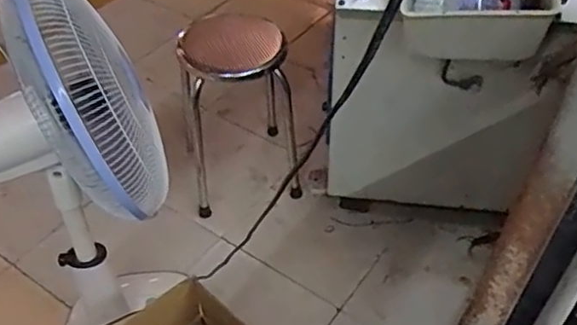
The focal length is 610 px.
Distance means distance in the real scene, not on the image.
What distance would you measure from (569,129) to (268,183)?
157.0cm

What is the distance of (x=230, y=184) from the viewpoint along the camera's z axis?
1.919m

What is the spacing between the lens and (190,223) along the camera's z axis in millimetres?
1790

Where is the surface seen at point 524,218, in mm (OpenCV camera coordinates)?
(154, 37, 397)

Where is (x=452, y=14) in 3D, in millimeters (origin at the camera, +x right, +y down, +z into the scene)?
(288, -260, 1071)

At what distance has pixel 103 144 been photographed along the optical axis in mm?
883

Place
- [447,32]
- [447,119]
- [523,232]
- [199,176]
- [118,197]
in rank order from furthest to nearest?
[199,176] → [447,119] → [447,32] → [118,197] → [523,232]

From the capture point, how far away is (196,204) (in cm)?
185.1

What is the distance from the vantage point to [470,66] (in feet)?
4.270

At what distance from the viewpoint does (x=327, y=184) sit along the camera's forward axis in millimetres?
1772

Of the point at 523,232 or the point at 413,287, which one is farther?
the point at 413,287

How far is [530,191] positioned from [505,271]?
8.7 cm

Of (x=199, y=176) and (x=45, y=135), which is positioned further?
(x=199, y=176)

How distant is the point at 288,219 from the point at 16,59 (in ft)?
3.226

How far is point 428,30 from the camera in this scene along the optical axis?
3.701 ft

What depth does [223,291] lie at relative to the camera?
5.233 feet

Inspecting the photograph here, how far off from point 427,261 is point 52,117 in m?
1.093

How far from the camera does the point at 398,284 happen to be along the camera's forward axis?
165.1 cm

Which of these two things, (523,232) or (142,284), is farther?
(142,284)

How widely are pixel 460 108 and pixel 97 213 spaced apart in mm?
974

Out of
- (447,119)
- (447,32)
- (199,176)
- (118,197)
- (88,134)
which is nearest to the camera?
(88,134)

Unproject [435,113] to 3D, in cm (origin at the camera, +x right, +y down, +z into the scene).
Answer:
(35.0, -11.7, 144.7)
